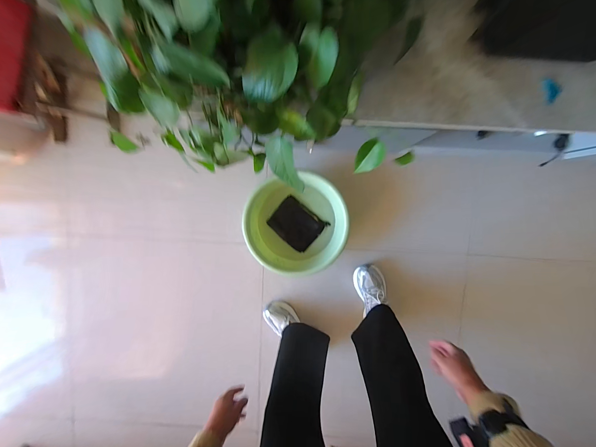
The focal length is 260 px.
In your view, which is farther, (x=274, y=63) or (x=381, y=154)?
(x=381, y=154)

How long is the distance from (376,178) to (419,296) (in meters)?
0.505

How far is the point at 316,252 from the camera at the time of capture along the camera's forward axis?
99.8cm

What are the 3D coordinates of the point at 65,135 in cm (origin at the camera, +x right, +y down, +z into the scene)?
(-90.2, -34.1, 101.9)

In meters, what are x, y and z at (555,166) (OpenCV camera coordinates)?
(1.389, -0.309, 1.418)

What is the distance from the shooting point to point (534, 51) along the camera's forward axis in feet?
1.958

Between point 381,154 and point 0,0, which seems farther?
point 0,0

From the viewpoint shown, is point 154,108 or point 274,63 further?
point 154,108

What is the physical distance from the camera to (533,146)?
0.845 m

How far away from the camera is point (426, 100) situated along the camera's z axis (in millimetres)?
539

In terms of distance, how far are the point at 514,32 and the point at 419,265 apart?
782 millimetres

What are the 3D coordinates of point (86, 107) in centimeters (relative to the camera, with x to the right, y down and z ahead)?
(-87.6, -48.0, 109.1)

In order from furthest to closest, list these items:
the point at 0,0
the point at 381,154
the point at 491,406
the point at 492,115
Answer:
the point at 0,0
the point at 492,115
the point at 491,406
the point at 381,154

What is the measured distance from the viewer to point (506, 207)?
1.733 m

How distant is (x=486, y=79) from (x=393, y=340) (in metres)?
0.673

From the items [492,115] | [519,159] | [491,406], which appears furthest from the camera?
[519,159]

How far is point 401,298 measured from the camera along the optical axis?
105.6cm

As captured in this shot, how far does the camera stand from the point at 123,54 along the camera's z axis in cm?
34.2

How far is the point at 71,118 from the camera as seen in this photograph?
1.012 metres

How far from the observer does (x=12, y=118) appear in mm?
825

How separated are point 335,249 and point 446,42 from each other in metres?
0.634

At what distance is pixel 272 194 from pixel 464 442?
80.5 centimetres

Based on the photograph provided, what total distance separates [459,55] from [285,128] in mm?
414
